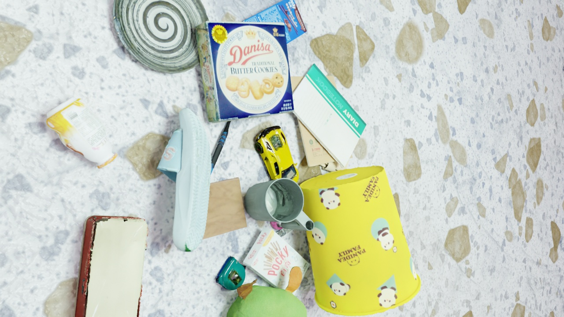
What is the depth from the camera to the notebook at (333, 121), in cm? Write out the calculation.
Edge pixels: (299, 82), (355, 147)
True span parallel to the image plane ≈ 20.1 cm
Apparent span = √((355 − 299)² + (147 − 82)²) = 86 px
Focal length ≈ 400 px
Depth = focal length × true span / apparent span = 400 × 20.1 / 86 = 93.5 cm
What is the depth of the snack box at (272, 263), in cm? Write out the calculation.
Edge pixels: (252, 244), (301, 282)
True span parallel to the image plane ≈ 12.8 cm
Apparent span = √((301 − 252)² + (282 − 244)²) = 62 px
Depth = focal length × true span / apparent span = 400 × 12.8 / 62 = 82.6 cm
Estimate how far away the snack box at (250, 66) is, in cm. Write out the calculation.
Edge pixels: (244, 22), (244, 118)
True span parallel to the image plane ≈ 18.6 cm
Apparent span = 118 − 22 = 96 px
Depth = focal length × true span / apparent span = 400 × 18.6 / 96 = 77.5 cm
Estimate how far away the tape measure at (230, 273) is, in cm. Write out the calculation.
Edge pixels: (239, 262), (223, 287)
True span parallel to the image plane ≈ 5.8 cm
Apparent span = √((239 − 223)² + (287 − 262)²) = 30 px
Depth = focal length × true span / apparent span = 400 × 5.8 / 30 = 77.3 cm
